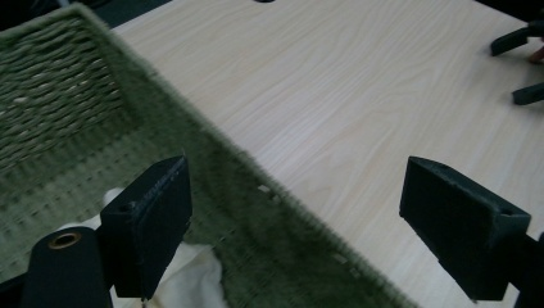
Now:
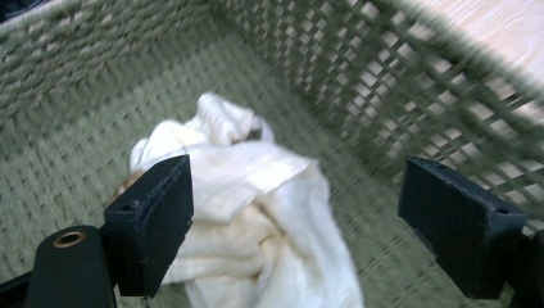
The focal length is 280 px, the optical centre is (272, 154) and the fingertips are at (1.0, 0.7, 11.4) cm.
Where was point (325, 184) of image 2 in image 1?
[217, 266]
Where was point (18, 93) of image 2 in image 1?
out of view
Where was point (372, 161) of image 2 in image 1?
[258, 241]
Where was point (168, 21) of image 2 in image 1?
[83, 117]
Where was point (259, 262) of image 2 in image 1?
out of view
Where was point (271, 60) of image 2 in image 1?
[175, 152]
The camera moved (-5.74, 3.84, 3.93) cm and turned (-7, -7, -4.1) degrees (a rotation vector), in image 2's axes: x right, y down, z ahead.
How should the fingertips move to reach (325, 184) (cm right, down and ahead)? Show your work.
Match in image 1: (217, 266)
Lens distortion: small
With the camera's turn undone = (217, 266) rotated by (7, 7, 4.1) degrees = (247, 224)
Shift in x = 247 − 325 = -78 px
Pixels from centre = 247 − 272 = -25 px
Depth = (focal length × move right − pixels from centre × move ahead) / shift = (280 × (-5.74) − (-25) × 3.93) / (-78) = (-1607.2 − (-98.25)) / (-78) = -1508.95 / (-78) = 19.3 cm
Right of the camera = (x − centre x) × depth / focal length = (325 − 272) × 19.3 / 280 = 3.7 cm
Down from the camera = (y − centre y) × depth / focal length = (184 − 154) × 19.3 / 280 = 2.1 cm
From the fingertips = (right, down, depth) − fingertips = (3.7, 2.1, 19.3) − (1.0, 0.7, 11.4) = (2.7, 1.4, 7.9) cm
Is that point where the fingertips would close? no
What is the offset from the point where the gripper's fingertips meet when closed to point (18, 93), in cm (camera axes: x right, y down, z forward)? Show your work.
Match in image 1: out of view, so can't triangulate
Depth ≈ 22.2 cm
Right of the camera ≈ -20.4 cm
Down from the camera ≈ -4.9 cm
From the fingertips = (right, down, depth) − fingertips = (-20.4, -4.9, 22.2) − (1.0, 0.7, 11.4) = (-21.4, -5.6, 10.8) cm
Is that point where the fingertips would close? no
